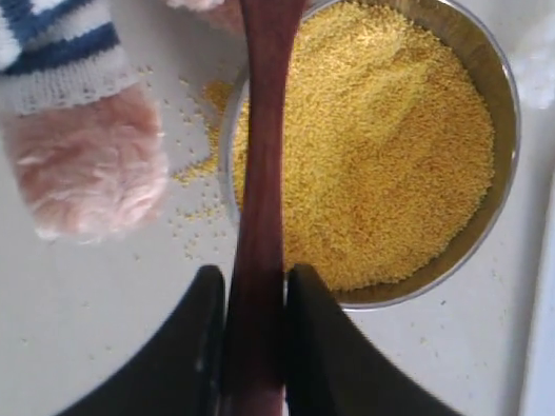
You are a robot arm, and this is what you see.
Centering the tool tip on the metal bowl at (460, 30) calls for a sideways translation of 92 millimetres to the right.
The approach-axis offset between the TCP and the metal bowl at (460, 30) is 135 millimetres.
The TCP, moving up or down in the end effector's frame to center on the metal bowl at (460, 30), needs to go 47 millimetres up.
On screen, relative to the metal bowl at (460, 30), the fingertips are lower.
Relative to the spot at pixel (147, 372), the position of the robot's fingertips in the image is higher.
